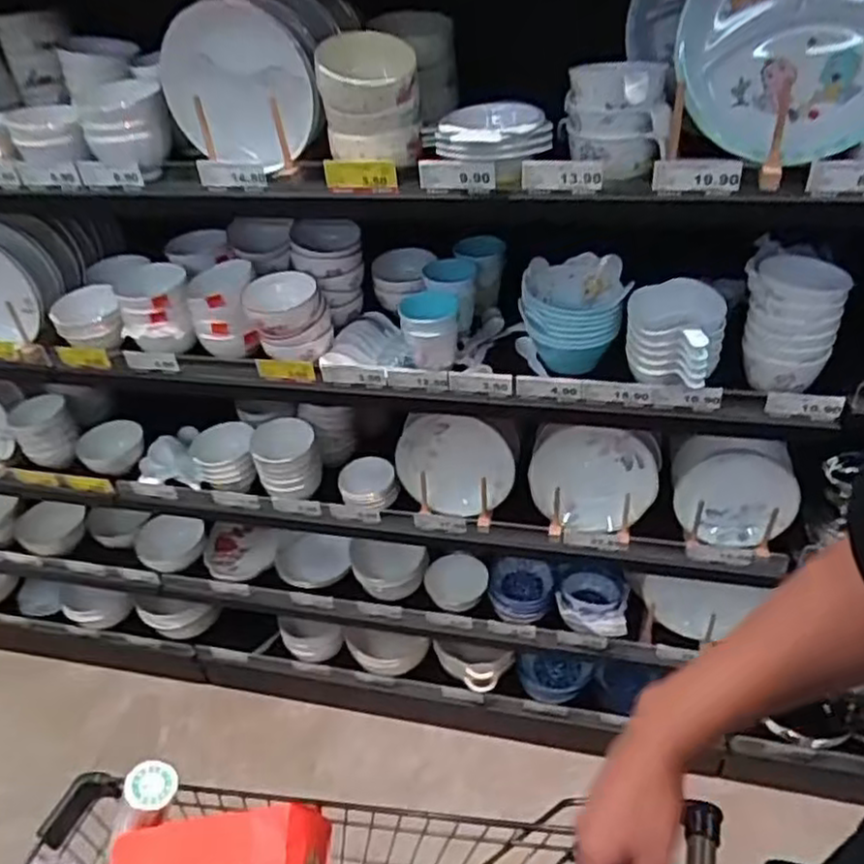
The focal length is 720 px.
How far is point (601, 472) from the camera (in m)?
1.169
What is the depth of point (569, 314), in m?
1.054
